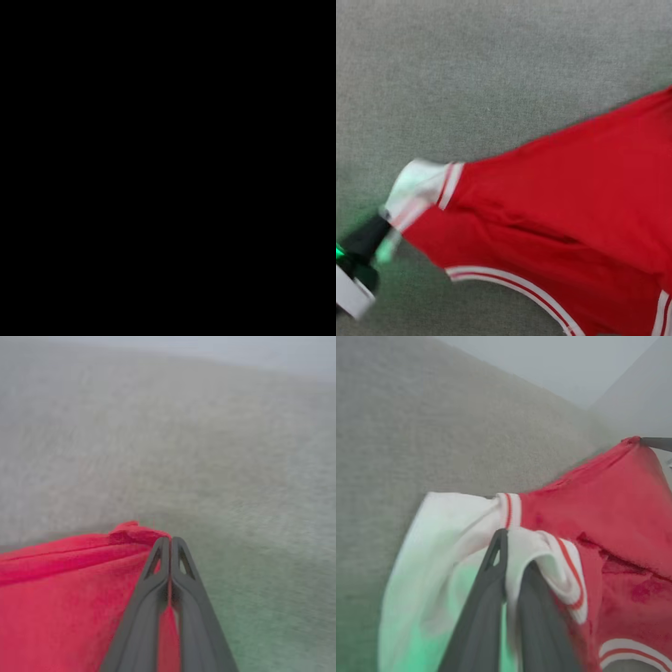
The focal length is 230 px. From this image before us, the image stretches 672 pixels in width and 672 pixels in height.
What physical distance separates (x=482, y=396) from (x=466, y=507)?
0.485 feet

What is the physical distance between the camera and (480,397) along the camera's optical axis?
24.0 centimetres

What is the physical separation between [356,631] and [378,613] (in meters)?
0.011

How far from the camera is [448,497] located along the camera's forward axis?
0.150 metres

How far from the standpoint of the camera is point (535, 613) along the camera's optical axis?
0.062 metres

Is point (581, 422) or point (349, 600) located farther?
point (581, 422)

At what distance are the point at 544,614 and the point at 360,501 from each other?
12.0 cm

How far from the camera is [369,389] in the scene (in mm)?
175

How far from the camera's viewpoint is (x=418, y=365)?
22.0cm

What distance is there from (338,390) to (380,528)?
113mm

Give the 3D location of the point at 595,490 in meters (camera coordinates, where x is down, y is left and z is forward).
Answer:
(-0.015, -0.100, 0.248)

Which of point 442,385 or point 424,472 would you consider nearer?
point 424,472

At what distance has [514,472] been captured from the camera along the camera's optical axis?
0.202 meters

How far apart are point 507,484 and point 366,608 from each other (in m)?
0.125

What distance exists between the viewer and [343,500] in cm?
12.8

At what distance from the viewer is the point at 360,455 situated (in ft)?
0.476

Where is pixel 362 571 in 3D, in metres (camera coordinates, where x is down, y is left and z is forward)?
(0.034, 0.071, 0.117)

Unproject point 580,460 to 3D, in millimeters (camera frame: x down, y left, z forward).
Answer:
(-53, -92, 273)

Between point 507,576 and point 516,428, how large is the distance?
0.195 meters

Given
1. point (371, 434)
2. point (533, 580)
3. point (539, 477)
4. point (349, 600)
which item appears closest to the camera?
point (533, 580)

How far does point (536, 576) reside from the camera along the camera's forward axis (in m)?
0.075

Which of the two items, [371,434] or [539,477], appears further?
[539,477]

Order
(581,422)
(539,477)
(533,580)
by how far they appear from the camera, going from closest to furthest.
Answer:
1. (533,580)
2. (539,477)
3. (581,422)
